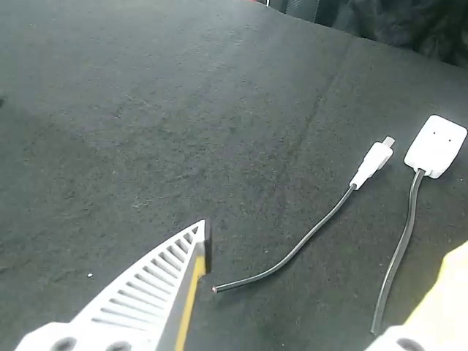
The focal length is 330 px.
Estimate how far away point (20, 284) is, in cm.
18.2
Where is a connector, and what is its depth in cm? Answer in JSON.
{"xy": [381, 151], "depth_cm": 24.7}
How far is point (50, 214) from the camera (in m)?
0.21
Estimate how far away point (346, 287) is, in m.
0.20
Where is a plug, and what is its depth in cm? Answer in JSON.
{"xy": [434, 149], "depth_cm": 25.4}
